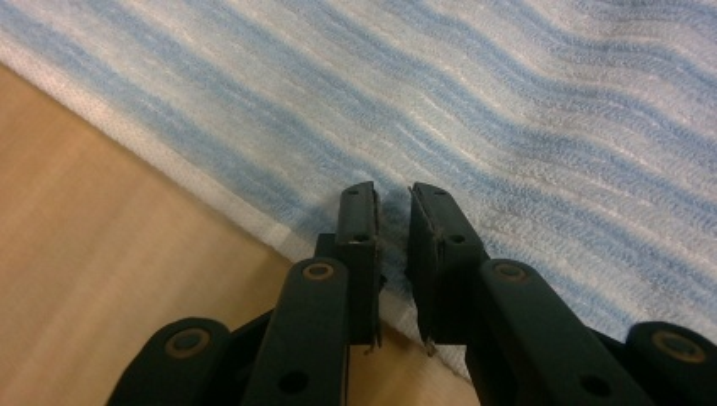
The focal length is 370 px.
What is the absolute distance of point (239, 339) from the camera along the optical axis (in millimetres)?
65

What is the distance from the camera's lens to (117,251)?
0.120 meters

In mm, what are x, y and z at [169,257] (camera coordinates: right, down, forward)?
(-62, 18, 121)

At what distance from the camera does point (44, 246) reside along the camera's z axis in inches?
4.68

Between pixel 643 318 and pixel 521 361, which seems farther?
pixel 643 318

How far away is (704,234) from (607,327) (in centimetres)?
5.4

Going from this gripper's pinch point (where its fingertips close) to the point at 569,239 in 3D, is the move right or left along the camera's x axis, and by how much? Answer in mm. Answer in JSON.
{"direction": "right", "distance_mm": 63}

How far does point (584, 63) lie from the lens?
140 millimetres

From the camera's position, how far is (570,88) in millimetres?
138

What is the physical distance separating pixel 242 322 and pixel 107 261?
0.049 meters

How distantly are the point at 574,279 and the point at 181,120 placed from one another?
14.7 centimetres

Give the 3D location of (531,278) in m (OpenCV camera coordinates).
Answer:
(0.033, 0.014, 0.070)

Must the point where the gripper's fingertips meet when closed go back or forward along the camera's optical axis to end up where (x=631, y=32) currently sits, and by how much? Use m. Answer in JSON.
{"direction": "forward", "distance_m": 0.027}

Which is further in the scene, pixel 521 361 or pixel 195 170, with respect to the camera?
pixel 195 170

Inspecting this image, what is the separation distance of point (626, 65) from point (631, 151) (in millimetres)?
34

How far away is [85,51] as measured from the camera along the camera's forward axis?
0.426 feet

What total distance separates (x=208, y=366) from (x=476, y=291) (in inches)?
1.98

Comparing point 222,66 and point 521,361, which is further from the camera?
point 222,66

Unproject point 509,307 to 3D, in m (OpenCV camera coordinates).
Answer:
(0.026, 0.018, 0.063)

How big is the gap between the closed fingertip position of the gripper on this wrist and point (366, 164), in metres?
0.027

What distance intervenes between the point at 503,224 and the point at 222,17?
0.126 metres

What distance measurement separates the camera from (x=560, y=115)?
0.446 ft

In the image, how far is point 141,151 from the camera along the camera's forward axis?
0.409 feet

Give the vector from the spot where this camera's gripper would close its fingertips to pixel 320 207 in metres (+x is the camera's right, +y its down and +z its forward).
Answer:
(-0.023, -0.006, 0.014)

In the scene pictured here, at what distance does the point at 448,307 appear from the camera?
0.260ft
